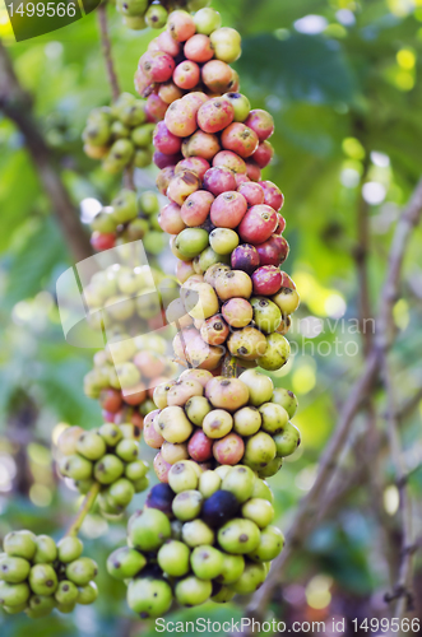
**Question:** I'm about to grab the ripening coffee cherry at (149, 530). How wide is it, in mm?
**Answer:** 13

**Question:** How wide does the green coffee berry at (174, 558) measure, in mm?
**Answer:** 11

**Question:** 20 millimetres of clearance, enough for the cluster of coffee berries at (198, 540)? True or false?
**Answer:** False.

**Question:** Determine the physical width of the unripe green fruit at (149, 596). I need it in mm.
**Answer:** 12

